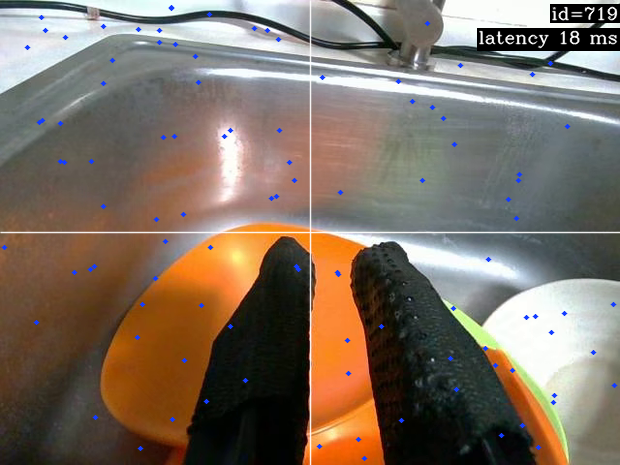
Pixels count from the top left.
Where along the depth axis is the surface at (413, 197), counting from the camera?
37.2 centimeters.

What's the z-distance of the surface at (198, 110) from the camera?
28.9 centimeters.

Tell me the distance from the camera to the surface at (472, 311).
35.5 centimeters.

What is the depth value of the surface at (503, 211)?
37.1 centimeters.

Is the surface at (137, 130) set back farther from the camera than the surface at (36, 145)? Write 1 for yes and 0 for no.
1

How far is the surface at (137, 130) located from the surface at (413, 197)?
24.7 centimeters.

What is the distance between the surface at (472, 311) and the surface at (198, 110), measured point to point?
29.5 centimeters.

